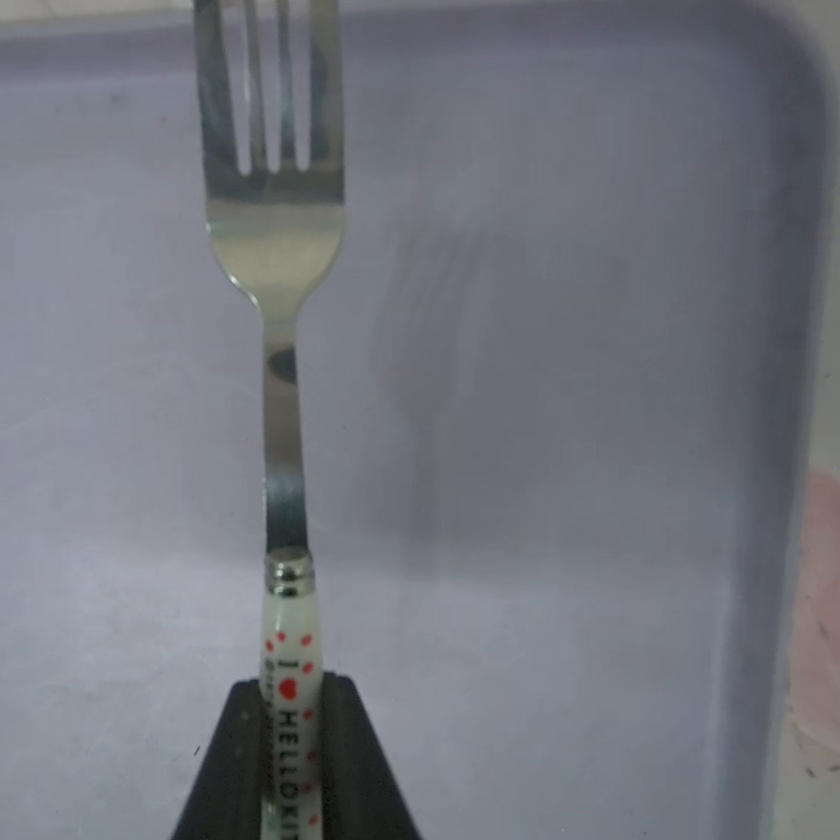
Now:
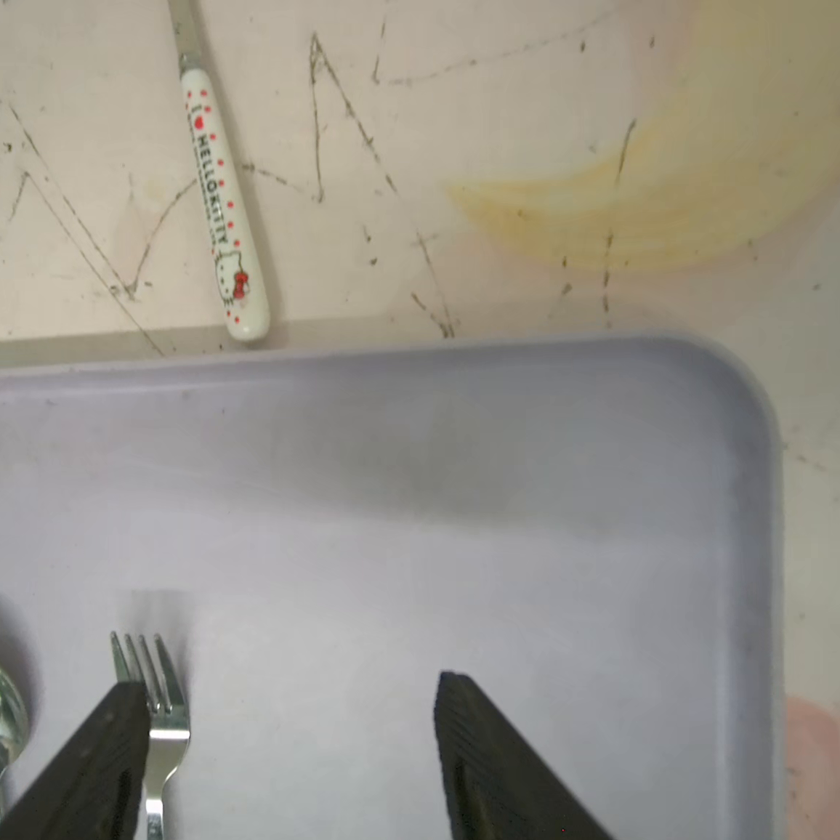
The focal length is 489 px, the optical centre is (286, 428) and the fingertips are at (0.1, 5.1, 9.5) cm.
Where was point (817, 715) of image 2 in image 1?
[829, 487]
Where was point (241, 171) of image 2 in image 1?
out of view
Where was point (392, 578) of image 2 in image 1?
[364, 333]
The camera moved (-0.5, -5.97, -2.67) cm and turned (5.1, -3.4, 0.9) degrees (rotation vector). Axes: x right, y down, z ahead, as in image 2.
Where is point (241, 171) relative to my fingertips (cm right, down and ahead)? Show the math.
Same point in image 1: out of view, so can't triangulate
Estimated depth ~ 16.9 cm
Right of the camera ~ -1.6 cm
Down from the camera ~ -8.3 cm
From the fingertips = (right, down, depth) - fingertips = (-1.6, -8.3, 16.9) - (0.1, 5.1, 9.5) = (-1.7, -13.4, 7.4) cm
Would closing now pinch that exact spot? no
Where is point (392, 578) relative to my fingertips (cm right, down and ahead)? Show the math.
Same point in image 1: (364, 333)
Lens distortion: small, but non-square pixels can throw off triangulation
Estimated depth ~ 16.5 cm
Right of the camera ~ 3.6 cm
Down from the camera ~ 4.7 cm
From the fingertips = (right, down, depth) - fingertips = (3.6, 4.7, 16.5) - (0.1, 5.1, 9.5) = (3.5, -0.4, 7.0) cm
Would closing now pinch that exact spot? no
